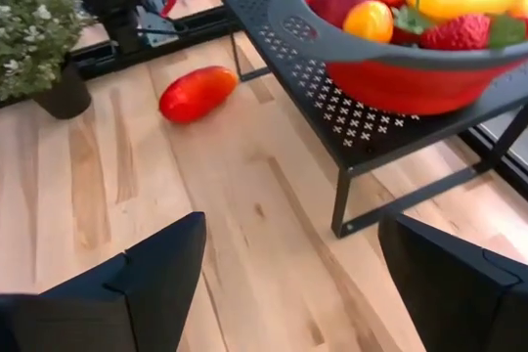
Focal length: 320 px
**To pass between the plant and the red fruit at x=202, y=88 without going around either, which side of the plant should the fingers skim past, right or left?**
Right

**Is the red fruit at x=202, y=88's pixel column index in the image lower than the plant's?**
No

